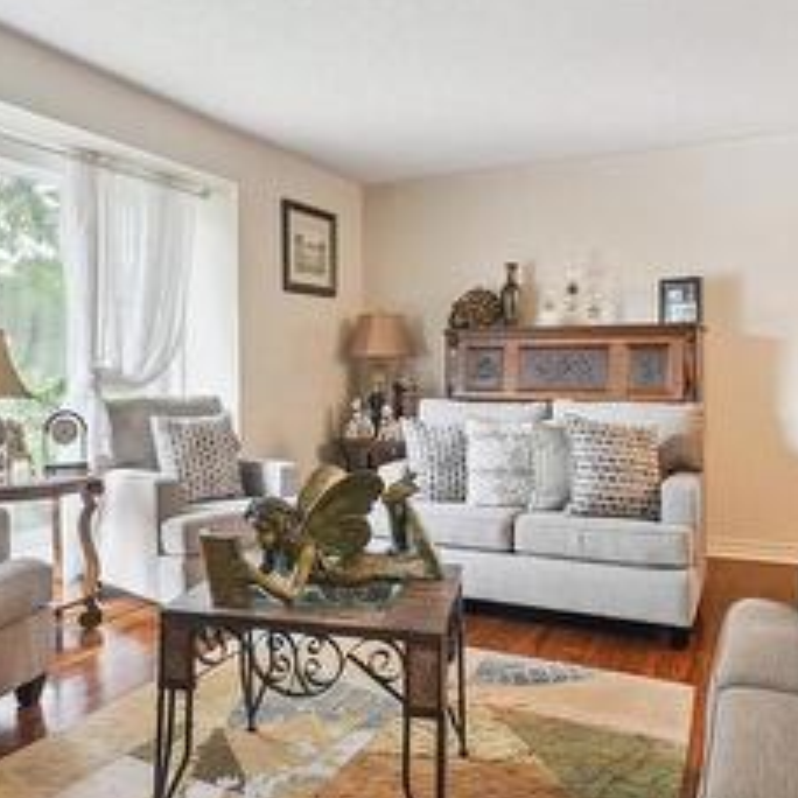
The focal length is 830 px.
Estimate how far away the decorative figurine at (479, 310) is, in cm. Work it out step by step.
Opposite edges: (447, 317), (504, 317)
Real size ~ 36.6 cm
Size in pixels = 504 - 447 = 57 px
Depth = focal length * real size / size in pixels = 830 * 36.6 / 57 = 532.9 cm
